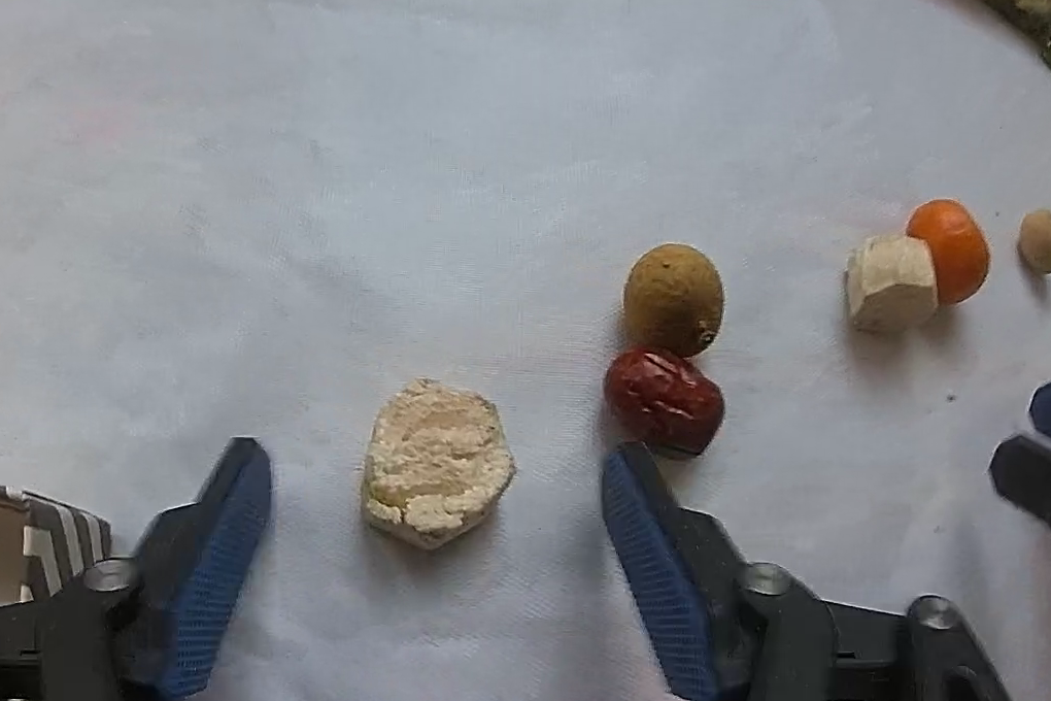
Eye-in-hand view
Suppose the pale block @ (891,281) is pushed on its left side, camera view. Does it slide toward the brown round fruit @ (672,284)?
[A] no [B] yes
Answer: [A] no
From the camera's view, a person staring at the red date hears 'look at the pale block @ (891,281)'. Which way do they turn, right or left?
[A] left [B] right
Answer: [B] right
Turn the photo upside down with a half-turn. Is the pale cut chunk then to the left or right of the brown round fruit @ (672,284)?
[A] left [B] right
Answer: [B] right
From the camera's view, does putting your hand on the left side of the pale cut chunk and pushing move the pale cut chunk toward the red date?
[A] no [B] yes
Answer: [B] yes
